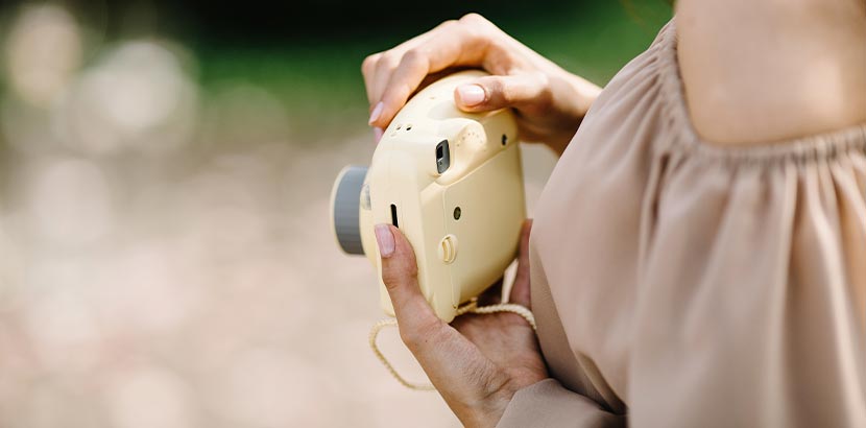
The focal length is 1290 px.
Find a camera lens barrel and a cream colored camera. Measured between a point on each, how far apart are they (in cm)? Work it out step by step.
Camera lens barrel: at (349, 208), depth ≈ 64.7 cm
Cream colored camera: at (439, 194), depth ≈ 60.5 cm
Difference in the image plane ≈ 4.6 cm
Depth difference = 64.7 - 60.5 = 4.2 cm
Distance = √(difference in the image plane² + depth difference²) = √(4.6² + 4.2²) = 6.2 cm
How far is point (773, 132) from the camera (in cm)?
44.8
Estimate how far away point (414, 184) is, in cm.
59.3
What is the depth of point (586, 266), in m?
0.492
